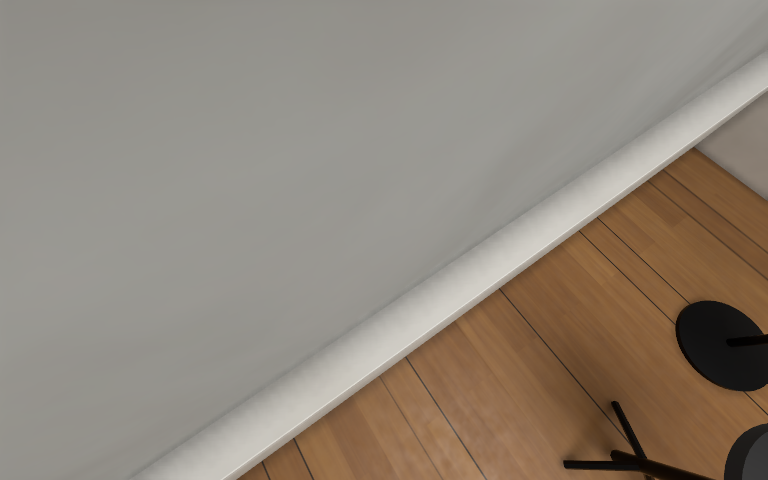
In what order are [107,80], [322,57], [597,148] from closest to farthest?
1. [107,80]
2. [322,57]
3. [597,148]

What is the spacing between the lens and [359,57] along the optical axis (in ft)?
0.307

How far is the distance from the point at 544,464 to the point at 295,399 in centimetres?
120.6

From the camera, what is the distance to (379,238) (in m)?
0.220

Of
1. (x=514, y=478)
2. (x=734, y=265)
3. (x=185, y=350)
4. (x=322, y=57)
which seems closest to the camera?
(x=322, y=57)

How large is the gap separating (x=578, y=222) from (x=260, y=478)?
133.5 centimetres

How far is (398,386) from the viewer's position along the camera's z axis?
1262mm

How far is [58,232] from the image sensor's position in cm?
8.2

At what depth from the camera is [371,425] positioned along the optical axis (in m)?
1.207

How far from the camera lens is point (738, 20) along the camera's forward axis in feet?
1.055

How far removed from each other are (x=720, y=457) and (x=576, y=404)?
51.7 cm

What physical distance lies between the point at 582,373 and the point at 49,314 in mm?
1578

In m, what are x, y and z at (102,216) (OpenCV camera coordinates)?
(-0.077, -0.006, 0.086)

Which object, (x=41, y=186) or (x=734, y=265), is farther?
(x=734, y=265)

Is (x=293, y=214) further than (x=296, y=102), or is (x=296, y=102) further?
(x=293, y=214)

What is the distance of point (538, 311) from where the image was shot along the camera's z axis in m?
1.380

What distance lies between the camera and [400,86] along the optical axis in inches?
4.46

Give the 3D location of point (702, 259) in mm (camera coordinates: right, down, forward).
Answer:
(1494, 91, 1475)

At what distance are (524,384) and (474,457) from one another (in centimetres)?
33.6

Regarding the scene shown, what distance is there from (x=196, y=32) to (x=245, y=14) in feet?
0.036

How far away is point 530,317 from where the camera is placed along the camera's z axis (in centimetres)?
137.0

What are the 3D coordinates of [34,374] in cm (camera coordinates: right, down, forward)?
(-13.5, 5.2, 12.1)

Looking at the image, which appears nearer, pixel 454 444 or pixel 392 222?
pixel 392 222
